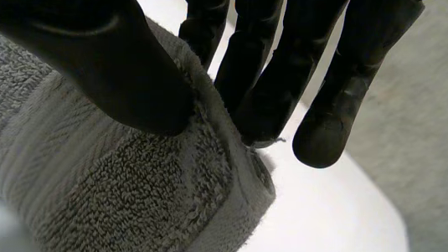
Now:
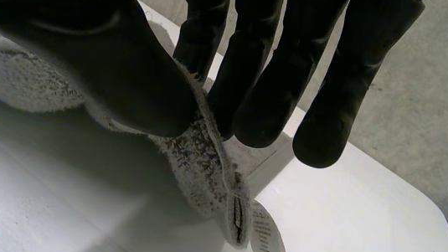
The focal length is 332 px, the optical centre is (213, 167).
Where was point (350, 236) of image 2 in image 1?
[320, 225]
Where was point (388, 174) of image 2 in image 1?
[366, 182]
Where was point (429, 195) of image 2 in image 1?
[397, 208]
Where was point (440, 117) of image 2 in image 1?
[424, 141]
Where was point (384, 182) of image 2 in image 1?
[361, 188]
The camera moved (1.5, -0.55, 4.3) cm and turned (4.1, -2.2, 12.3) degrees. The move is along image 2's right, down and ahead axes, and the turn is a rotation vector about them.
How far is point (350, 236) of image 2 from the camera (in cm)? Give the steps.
In image 1: (320, 225)
Lens distortion: small
Corrected for the turn = (320, 225) rotated by (-4.1, 2.2, -12.3) degrees = (348, 224)
Shift in y = 224 − 236 = -12 px
Pixels from centre = 224 − 167 = 57 px
Depth = (focal length × move down − pixels from centre × move ahead) / shift = (332 × (-0.55) − 57 × 4.3) / (-12) = (-182.6 − 245.1) / (-12) = -427.7 / (-12) = 35.6 cm
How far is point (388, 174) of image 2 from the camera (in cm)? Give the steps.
In image 1: (366, 182)
Lens distortion: small
Corrected for the turn = (366, 182) rotated by (-4.1, 2.2, -12.3) degrees = (384, 171)
Shift in x = 384 − 388 = -4 px, too small to triangulate
Depth by eye ≈ 61.0 cm
